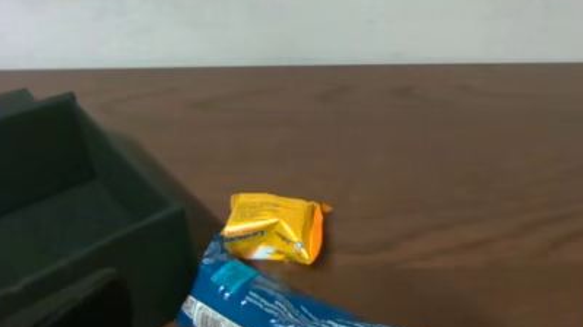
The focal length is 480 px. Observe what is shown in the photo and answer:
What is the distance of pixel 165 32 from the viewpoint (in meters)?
0.605

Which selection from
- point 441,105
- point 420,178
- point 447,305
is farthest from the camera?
point 441,105

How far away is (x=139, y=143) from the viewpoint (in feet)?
1.545

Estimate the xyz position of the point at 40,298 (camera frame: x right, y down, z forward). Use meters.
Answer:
(-0.112, 0.061, 0.236)

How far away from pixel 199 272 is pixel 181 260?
0.014 meters

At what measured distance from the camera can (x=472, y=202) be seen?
0.362 m

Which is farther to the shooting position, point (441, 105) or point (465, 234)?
point (441, 105)

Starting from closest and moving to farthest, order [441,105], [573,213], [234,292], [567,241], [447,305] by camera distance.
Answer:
[234,292]
[447,305]
[567,241]
[573,213]
[441,105]

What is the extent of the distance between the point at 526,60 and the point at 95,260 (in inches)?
21.69

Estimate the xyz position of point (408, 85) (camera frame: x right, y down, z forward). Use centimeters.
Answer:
(13.6, -9.1, 53.6)

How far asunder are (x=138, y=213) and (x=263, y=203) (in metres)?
0.088

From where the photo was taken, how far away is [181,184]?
41.3 cm

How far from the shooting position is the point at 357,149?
436mm

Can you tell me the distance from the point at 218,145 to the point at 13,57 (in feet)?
1.175

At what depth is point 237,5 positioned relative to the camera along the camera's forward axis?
577 millimetres

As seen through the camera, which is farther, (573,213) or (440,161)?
(440,161)

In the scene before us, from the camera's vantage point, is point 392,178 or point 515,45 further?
point 515,45

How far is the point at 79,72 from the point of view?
2.042 feet

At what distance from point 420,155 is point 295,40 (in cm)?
25.5

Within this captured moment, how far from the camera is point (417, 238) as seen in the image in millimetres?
336

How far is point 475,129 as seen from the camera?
450 millimetres

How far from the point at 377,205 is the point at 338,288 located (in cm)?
8.6

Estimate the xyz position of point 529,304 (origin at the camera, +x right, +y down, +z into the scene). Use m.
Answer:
(0.147, 0.088, 0.281)
